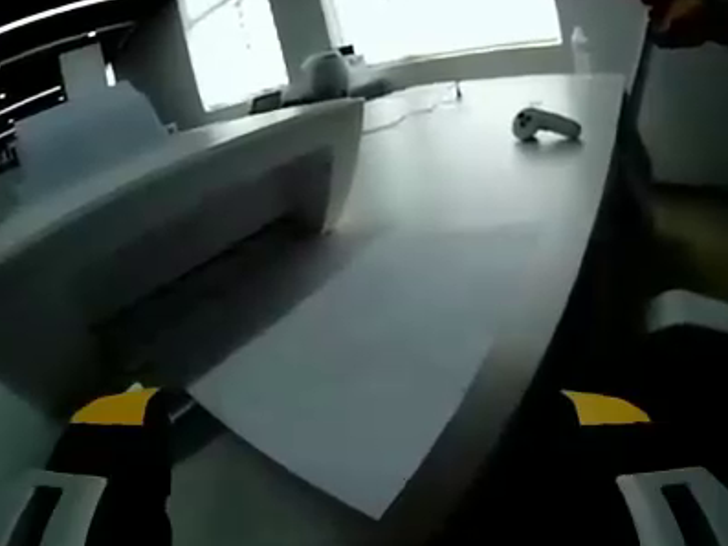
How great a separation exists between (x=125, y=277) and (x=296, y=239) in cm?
19.4

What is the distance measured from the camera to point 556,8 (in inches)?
60.42

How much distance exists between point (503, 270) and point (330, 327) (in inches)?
5.03

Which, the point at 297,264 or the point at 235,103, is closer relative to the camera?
the point at 297,264

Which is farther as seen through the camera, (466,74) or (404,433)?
(466,74)

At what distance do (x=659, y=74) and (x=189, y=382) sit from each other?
2.205 metres

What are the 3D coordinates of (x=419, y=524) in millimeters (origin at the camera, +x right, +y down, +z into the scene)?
(26, 116, 149)

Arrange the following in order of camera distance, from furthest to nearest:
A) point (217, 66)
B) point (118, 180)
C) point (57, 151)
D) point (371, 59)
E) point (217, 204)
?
1. point (217, 66)
2. point (371, 59)
3. point (57, 151)
4. point (217, 204)
5. point (118, 180)

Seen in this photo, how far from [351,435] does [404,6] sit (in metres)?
2.619

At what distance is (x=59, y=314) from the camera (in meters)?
0.208

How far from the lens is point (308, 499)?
0.565 ft

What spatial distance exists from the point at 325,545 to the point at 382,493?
0.165 ft

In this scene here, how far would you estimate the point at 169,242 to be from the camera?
304mm

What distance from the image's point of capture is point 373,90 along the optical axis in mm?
2380

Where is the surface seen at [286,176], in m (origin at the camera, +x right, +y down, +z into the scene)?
(-0.079, -0.098, 0.385)

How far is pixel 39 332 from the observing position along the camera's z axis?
7.75 inches

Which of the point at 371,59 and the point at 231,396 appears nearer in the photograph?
the point at 231,396

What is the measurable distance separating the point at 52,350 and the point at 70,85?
17.904ft

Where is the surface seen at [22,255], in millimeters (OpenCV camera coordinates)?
(-204, -2, 167)

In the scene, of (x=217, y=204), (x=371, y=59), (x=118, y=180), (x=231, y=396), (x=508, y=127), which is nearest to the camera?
(x=231, y=396)

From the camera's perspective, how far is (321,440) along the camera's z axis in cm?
16.6

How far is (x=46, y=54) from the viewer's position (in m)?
3.224

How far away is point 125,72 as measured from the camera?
15.983ft
